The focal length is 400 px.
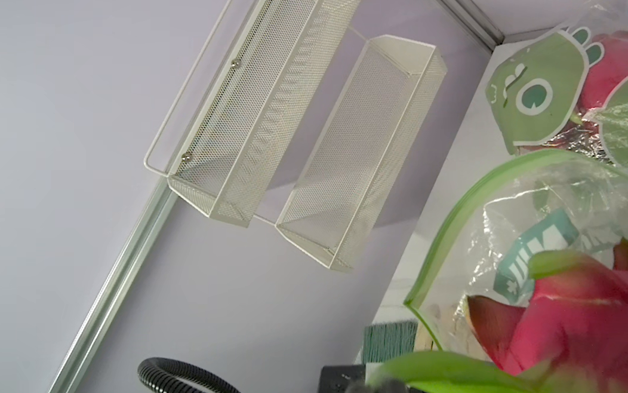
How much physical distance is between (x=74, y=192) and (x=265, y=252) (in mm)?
267

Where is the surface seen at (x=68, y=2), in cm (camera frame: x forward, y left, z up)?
(53.5, 29.6, 22.4)

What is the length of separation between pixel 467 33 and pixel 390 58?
0.716ft

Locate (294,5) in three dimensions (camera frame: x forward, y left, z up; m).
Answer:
(0.593, 0.025, 0.264)

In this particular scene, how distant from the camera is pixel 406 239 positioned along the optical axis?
29.81 inches

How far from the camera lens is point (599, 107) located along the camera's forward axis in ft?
1.25

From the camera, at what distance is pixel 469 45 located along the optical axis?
2.422ft

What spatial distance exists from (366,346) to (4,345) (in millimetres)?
499

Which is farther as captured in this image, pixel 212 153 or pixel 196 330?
pixel 196 330

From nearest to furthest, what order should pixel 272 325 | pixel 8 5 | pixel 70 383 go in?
pixel 8 5 → pixel 70 383 → pixel 272 325

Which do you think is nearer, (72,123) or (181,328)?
(72,123)

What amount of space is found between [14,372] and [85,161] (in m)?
0.27

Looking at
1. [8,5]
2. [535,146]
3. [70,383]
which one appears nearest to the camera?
[535,146]

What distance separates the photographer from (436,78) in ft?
1.85

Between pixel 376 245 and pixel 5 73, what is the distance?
0.57 metres

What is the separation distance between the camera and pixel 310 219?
65.6 cm

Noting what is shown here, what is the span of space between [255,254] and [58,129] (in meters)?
0.30

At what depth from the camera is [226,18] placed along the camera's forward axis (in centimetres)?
58.8

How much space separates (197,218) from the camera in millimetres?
626

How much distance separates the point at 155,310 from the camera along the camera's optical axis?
63.1 cm

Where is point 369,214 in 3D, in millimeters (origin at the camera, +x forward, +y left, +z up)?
(567, -83, -23)

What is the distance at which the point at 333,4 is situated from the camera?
1.594ft

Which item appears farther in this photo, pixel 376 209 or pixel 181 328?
pixel 181 328
